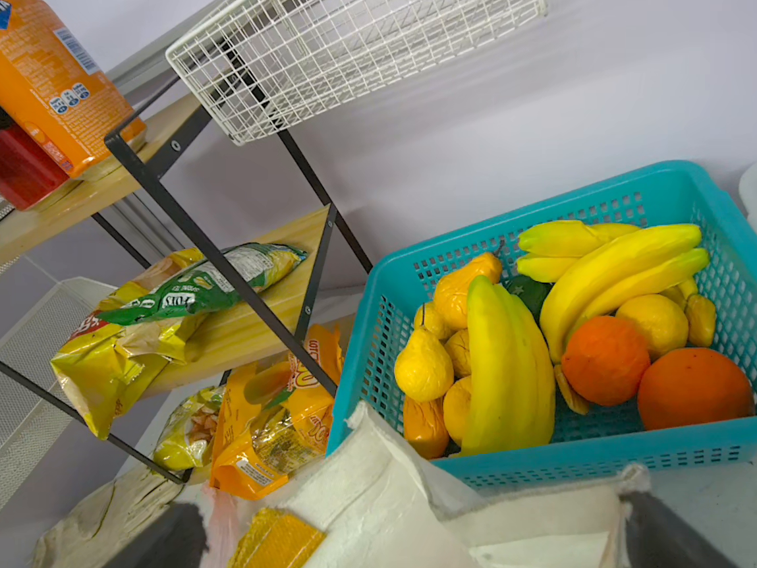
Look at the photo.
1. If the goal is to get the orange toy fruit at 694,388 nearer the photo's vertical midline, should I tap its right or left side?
right
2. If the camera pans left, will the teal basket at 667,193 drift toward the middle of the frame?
no
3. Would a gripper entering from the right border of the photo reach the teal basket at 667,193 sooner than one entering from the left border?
yes
